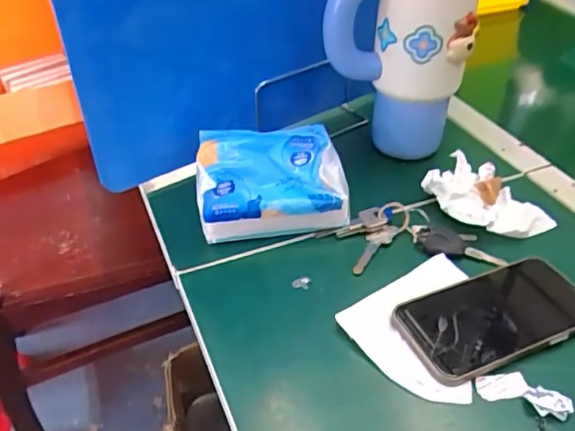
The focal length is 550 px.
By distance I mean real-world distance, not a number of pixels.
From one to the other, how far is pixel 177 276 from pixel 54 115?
2.735 feet

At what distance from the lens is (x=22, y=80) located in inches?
57.33

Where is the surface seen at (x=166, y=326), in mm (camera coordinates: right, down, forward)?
(-242, 220, 1087)

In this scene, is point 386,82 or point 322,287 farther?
point 386,82

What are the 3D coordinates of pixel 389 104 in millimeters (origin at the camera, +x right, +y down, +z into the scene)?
(111, -121, 601)

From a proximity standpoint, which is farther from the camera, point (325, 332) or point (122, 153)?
point (122, 153)

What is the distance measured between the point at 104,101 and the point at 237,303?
251 mm

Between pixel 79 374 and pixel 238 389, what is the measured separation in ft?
2.986

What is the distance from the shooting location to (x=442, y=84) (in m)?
0.570

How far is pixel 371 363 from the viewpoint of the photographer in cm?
42.4

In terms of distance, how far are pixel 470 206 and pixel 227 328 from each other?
0.261 metres

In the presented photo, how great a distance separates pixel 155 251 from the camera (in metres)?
0.917

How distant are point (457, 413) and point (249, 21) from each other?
0.449 metres

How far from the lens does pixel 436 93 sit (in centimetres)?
57.5

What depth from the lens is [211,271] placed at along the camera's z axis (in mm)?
503

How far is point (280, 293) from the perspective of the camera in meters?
0.474

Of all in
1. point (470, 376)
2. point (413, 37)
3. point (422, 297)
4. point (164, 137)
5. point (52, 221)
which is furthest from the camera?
point (52, 221)

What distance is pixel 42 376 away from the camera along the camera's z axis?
1.004m

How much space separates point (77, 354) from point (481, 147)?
79.9cm

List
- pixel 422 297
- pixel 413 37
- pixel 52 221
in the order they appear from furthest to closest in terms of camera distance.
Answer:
pixel 52 221 → pixel 413 37 → pixel 422 297

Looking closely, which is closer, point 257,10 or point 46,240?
point 257,10

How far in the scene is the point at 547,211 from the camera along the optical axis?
564 mm

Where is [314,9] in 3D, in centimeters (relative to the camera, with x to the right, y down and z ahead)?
(3.9, -29.5, 78.5)
